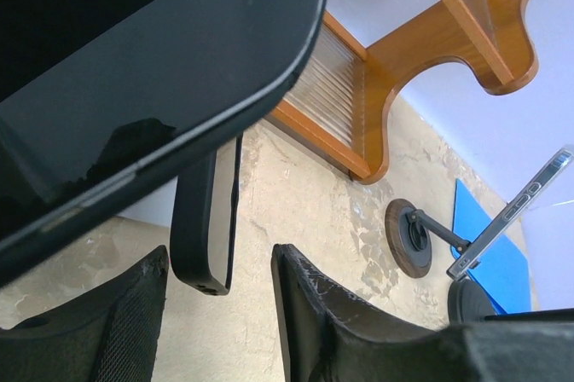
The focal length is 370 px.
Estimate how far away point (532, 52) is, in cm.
28.7
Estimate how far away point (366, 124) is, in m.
0.40
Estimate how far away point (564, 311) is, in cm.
40.0
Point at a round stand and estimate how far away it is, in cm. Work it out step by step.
Position in the image: (408, 238)
Edge pixels: (395, 199), (420, 276)
Size in pixels = √((420 - 395)² + (276 - 199)²) = 81 px
Actual size ≈ 9.1 cm
Depth = focal length · actual size / size in pixels = 370 · 9.1 / 81 = 41.6 cm
